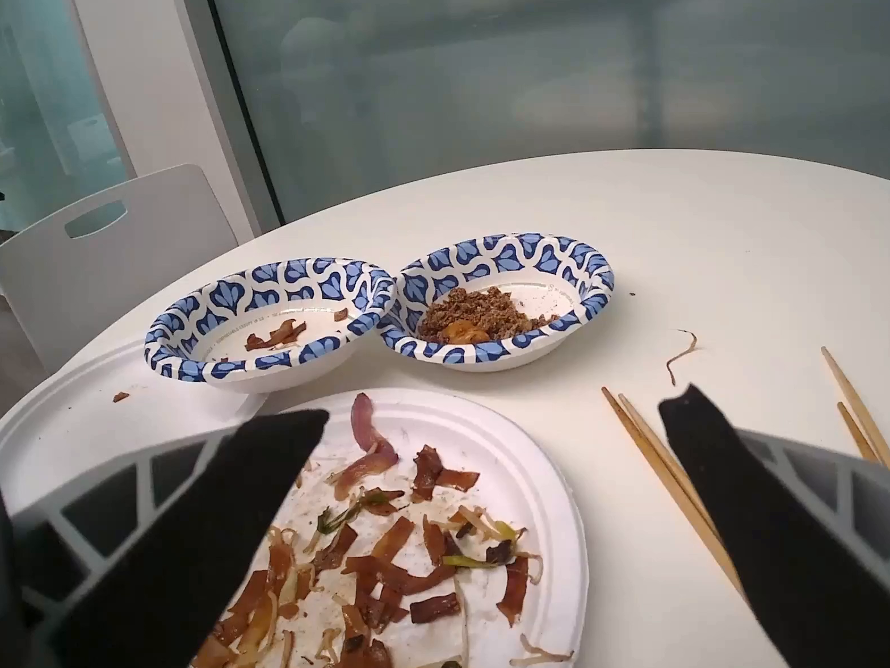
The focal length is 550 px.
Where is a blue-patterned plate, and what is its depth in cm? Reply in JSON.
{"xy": [339, 298], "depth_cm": 46.5}
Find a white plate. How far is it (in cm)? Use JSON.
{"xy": [66, 427], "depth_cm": 40.7}
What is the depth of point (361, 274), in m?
0.45
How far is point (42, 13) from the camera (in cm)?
164.5
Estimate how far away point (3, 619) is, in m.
0.04
